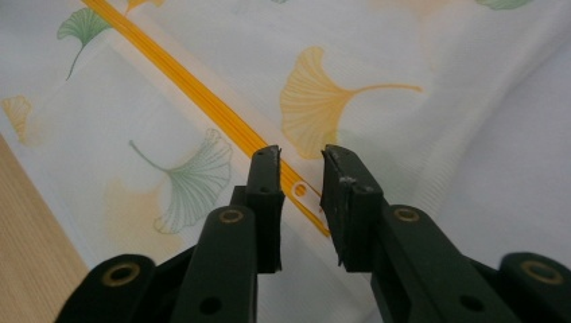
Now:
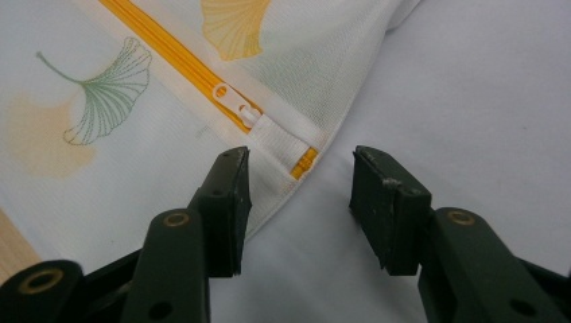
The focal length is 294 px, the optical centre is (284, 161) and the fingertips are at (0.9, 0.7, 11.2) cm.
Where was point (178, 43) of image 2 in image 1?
[257, 137]
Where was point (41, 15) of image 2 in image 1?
[132, 104]
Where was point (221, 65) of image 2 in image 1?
[300, 162]
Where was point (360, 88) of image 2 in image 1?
[443, 194]
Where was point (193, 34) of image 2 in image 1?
[273, 130]
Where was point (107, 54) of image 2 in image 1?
[190, 144]
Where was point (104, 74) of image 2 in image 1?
[188, 164]
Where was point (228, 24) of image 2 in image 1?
[306, 123]
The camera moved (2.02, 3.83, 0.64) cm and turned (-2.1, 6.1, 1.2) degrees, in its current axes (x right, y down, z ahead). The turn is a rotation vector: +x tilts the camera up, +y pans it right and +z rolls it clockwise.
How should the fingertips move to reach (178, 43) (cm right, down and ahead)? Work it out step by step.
Match in image 1: (257, 137)
Lens distortion: small
Corrected for the turn = (257, 137) rotated by (2.1, -6.1, -1.2) degrees = (224, 127)
Disparity in y = 127 − 43 = 84 px
Pixels from centre = 127 − 161 = -34 px
Depth = (focal length × move down − pixels from centre × move ahead) / disparity = (294 × 3.83 − (-34) × 0.64) / 84 = (1126.02 − (-21.76)) / 84 = 1147.78 / 84 = 13.7 cm
Right of the camera = (x − centre x) × depth / focal length = (178 − 284) × 13.7 / 294 = -4.9 cm
Down from the camera = (y − centre y) × depth / focal length = (43 − 161) × 13.7 / 294 = -5.5 cm
From the fingertips = (right, down, depth) − fingertips = (-4.9, -5.5, 13.7) − (0.9, 0.7, 11.2) = (-5.8, -6.2, 2.5) cm
Between the fingers? no
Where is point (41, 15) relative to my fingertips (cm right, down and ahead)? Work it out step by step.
Match in image 1: (132, 104)
Lens distortion: small
Corrected for the turn = (132, 104) rotated by (2.1, -6.1, -1.2) degrees = (87, 92)
Disparity in y = 92 − 15 = 77 px
Pixels from centre = 92 − 161 = -69 px
Depth = (focal length × move down − pixels from centre × move ahead) / disparity = (294 × 3.83 − (-69) × 0.64) / 77 = (1126.02 − (-44.16)) / 77 = 1170.18 / 77 = 15.2 cm
Right of the camera = (x − centre x) × depth / focal length = (41 − 284) × 15.2 / 294 = -12.6 cm
Down from the camera = (y − centre y) × depth / focal length = (15 − 161) × 15.2 / 294 = -7.5 cm
From the fingertips = (right, down, depth) − fingertips = (-12.6, -7.5, 15.2) − (0.9, 0.7, 11.2) = (-13.5, -8.2, 4.0) cm
Between the fingers? no
